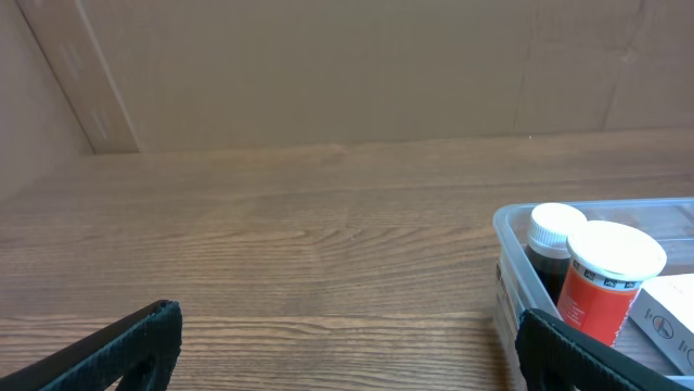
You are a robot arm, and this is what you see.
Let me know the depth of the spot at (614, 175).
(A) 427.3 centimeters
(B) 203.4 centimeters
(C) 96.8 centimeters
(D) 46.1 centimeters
D

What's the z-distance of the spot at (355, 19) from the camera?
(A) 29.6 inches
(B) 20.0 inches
B

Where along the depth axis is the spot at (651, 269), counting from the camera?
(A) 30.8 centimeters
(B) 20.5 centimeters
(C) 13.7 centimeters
C

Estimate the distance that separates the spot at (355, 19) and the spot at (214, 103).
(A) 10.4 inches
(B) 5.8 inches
A

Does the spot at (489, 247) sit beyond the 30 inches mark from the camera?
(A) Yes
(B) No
B

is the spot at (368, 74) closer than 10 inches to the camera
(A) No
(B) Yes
A

